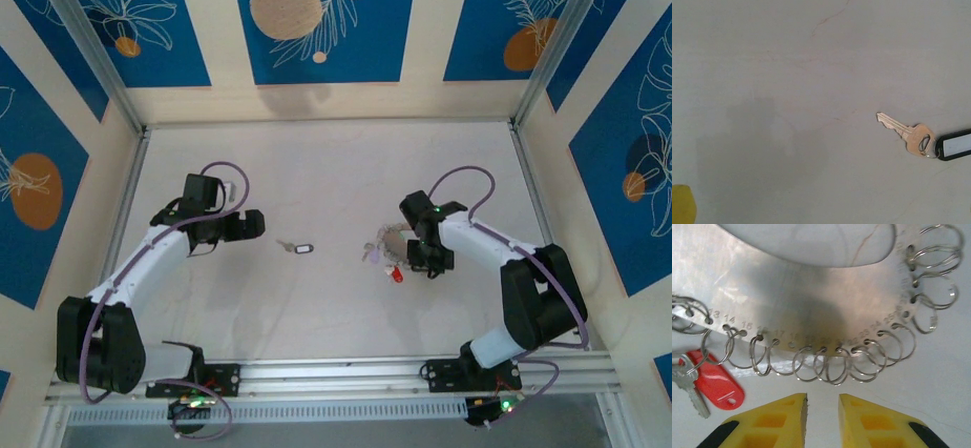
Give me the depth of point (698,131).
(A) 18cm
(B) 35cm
A
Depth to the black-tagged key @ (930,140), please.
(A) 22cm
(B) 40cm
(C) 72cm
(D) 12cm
A
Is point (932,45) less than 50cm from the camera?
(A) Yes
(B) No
A
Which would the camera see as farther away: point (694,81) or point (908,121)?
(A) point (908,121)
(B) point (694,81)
A
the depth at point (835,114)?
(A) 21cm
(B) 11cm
A
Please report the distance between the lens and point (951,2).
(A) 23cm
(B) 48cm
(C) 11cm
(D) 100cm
A
